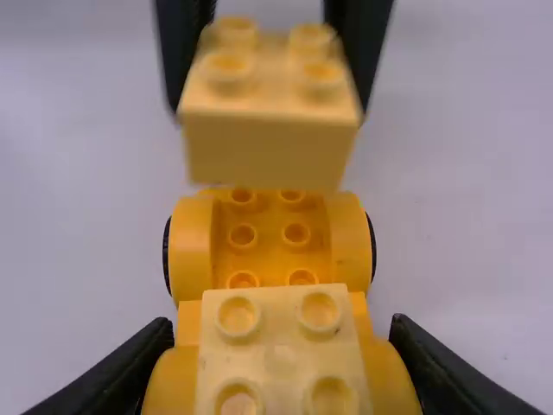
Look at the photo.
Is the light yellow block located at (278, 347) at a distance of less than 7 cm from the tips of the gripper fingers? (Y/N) Y.
